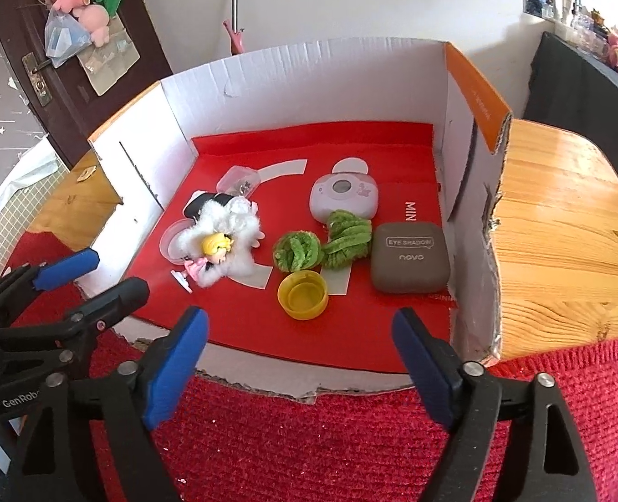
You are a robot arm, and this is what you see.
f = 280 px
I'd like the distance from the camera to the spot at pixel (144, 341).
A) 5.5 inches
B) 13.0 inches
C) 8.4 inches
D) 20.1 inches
A) 5.5 inches
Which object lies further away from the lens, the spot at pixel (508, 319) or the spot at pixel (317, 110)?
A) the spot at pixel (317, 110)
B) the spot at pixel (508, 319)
A) the spot at pixel (317, 110)
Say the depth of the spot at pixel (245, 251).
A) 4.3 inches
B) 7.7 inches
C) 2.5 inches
B) 7.7 inches
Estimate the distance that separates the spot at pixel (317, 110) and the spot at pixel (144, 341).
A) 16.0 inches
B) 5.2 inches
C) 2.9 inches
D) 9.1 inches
D) 9.1 inches
